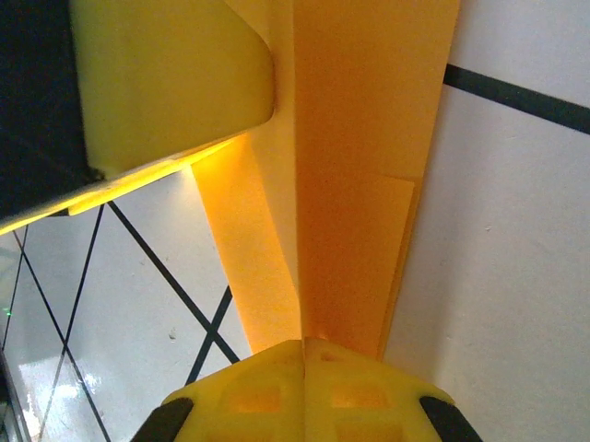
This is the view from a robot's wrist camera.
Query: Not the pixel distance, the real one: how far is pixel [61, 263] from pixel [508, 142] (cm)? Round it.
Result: 24 cm
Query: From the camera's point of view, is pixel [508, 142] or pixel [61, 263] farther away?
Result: pixel [61, 263]
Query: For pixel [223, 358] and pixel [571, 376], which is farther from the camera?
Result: pixel [223, 358]
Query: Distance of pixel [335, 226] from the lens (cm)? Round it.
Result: 9 cm
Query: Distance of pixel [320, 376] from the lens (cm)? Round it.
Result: 7 cm
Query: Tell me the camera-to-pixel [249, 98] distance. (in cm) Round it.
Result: 7 cm
